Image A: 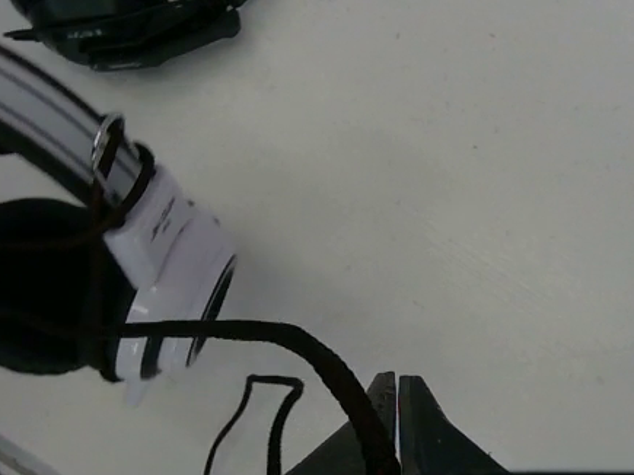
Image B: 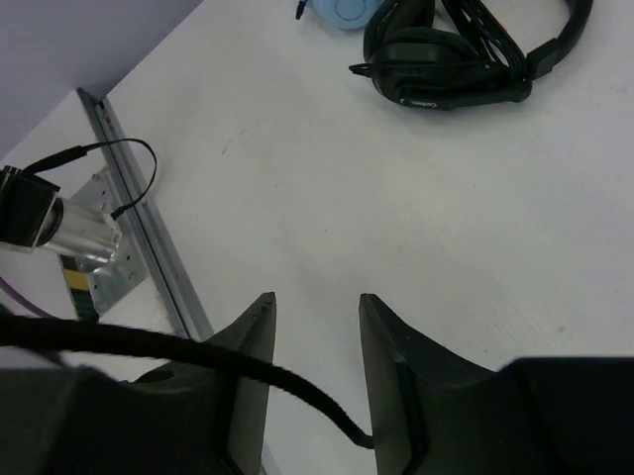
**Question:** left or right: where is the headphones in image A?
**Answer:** left

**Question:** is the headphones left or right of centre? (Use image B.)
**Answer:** right

